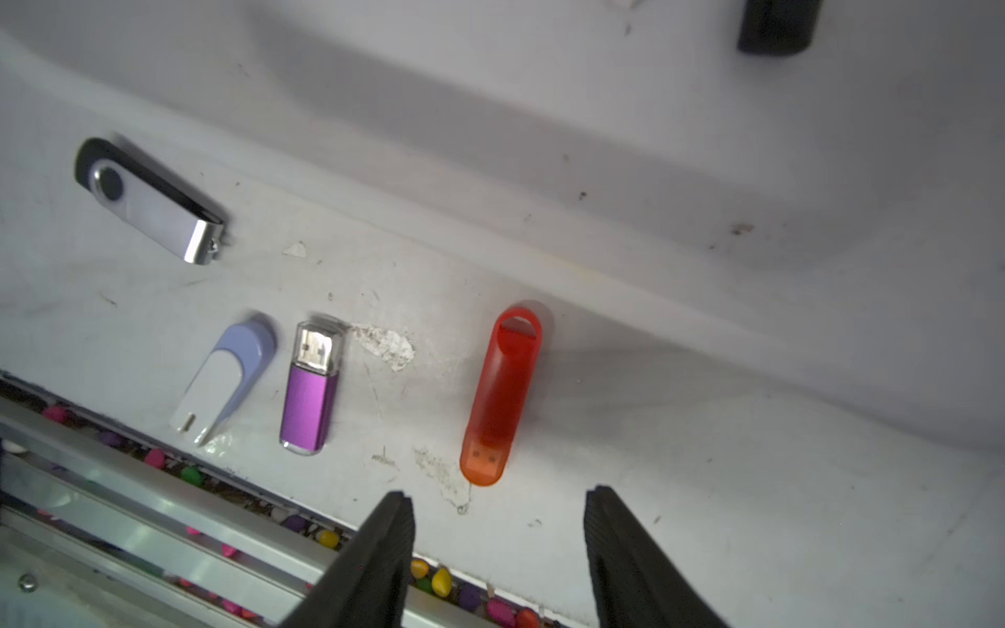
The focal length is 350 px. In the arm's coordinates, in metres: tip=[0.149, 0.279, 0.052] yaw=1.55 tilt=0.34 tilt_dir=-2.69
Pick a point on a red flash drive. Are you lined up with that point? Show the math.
Red flash drive: at (503, 397)
Spot straight below the gripper: (513, 443)
Error right in the image ≈ -0.003 m
Error up in the image ≈ 0.016 m
Image right, in the arm's axes = (cos(yaw), sin(yaw)) = (cos(1.55), sin(1.55)) = (0.021, 1.000)
Image up, in the arm's axes = (-sin(yaw), cos(yaw)) = (-1.000, 0.021)
Move = error right * image right + error up * image up = -0.003 * (0.021, 1.000) + 0.016 * (-1.000, 0.021) = (-0.016, -0.003) m
Goal = tip + move = (0.149, 0.279) + (-0.016, -0.003) = (0.133, 0.276) m
Distance to move = sqrt((-0.016)^2 + (-0.003)^2) = 0.016 m
Lined up (within 0.02 m)? 0.016 < 0.02, so yes
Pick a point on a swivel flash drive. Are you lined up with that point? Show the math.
Swivel flash drive: at (150, 200)
Spot straight below the gripper: (513, 443)
Error right in the image ≈ -0.133 m
Error up in the image ≈ 0.079 m
Image right, in the arm's axes = (cos(yaw), sin(yaw)) = (cos(1.55), sin(1.55)) = (0.021, 1.000)
Image up, in the arm's axes = (-sin(yaw), cos(yaw)) = (-1.000, 0.021)
Move = error right * image right + error up * image up = -0.133 * (0.021, 1.000) + 0.079 * (-1.000, 0.021) = (-0.082, -0.131) m
Goal = tip + move = (0.149, 0.279) + (-0.082, -0.131) = (0.067, 0.148) m
Distance to move = sqrt((-0.082)^2 + (-0.131)^2) = 0.155 m
Lined up (within 0.02 m)? 0.155 >= 0.02, so no
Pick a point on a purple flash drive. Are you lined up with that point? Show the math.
Purple flash drive: at (311, 392)
Spot straight below the gripper: (513, 443)
Error right in the image ≈ -0.078 m
Error up in the image ≈ 0.012 m
Image right, in the arm's axes = (cos(yaw), sin(yaw)) = (cos(1.55), sin(1.55)) = (0.021, 1.000)
Image up, in the arm's axes = (-sin(yaw), cos(yaw)) = (-1.000, 0.021)
Move = error right * image right + error up * image up = -0.078 * (0.021, 1.000) + 0.012 * (-1.000, 0.021) = (-0.014, -0.078) m
Goal = tip + move = (0.149, 0.279) + (-0.014, -0.078) = (0.135, 0.201) m
Distance to move = sqrt((-0.014)^2 + (-0.078)^2) = 0.079 m
Lined up (within 0.02 m)? 0.079 >= 0.02, so no
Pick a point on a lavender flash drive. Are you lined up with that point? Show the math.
Lavender flash drive: at (223, 382)
Spot straight below the gripper: (513, 443)
Error right in the image ≈ -0.114 m
Error up in the image ≈ 0.015 m
Image right, in the arm's axes = (cos(yaw), sin(yaw)) = (cos(1.55), sin(1.55)) = (0.021, 1.000)
Image up, in the arm's axes = (-sin(yaw), cos(yaw)) = (-1.000, 0.021)
Move = error right * image right + error up * image up = -0.114 * (0.021, 1.000) + 0.015 * (-1.000, 0.021) = (-0.017, -0.114) m
Goal = tip + move = (0.149, 0.279) + (-0.017, -0.114) = (0.132, 0.165) m
Distance to move = sqrt((-0.017)^2 + (-0.114)^2) = 0.115 m
Lined up (within 0.02 m)? 0.115 >= 0.02, so no
